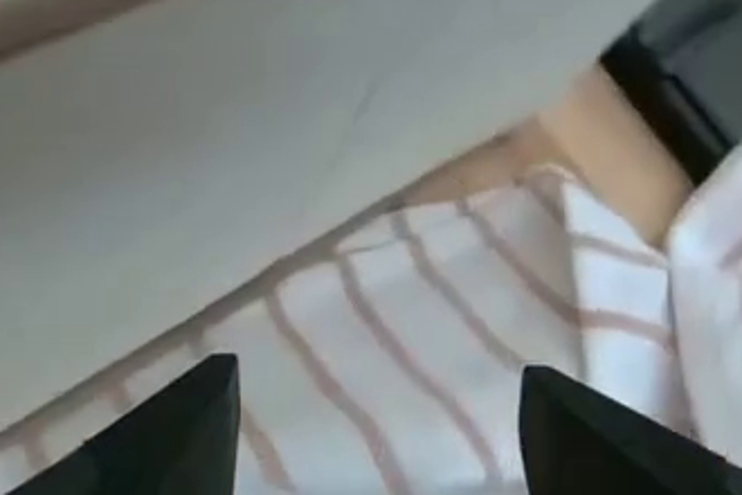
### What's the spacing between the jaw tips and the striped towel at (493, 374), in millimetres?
About 172 mm straight-line.

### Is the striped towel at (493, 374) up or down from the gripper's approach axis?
Go down.

